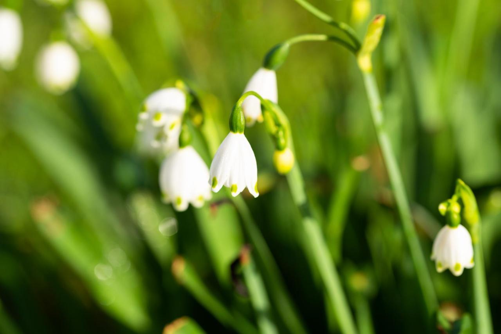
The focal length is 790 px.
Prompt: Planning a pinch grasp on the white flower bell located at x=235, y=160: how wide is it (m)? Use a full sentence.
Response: A gripper closing on the white flower bell located at x=235, y=160 needs an opening of about 0.010 m.

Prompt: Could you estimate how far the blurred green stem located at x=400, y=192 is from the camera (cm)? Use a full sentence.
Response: The depth of the blurred green stem located at x=400, y=192 is 21.3 cm.

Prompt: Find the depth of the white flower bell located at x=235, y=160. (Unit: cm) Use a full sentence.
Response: From the viewpoint of this photo, the white flower bell located at x=235, y=160 is 18.7 cm away.

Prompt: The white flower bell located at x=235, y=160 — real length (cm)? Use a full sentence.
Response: Based on the photo, the length of the white flower bell located at x=235, y=160 is estimated at 2.1 cm.

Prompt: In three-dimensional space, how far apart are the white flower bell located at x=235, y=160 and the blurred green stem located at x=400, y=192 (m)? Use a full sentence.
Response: The Euclidean distance from the white flower bell located at x=235, y=160 to the blurred green stem located at x=400, y=192 measures 0.052 m.

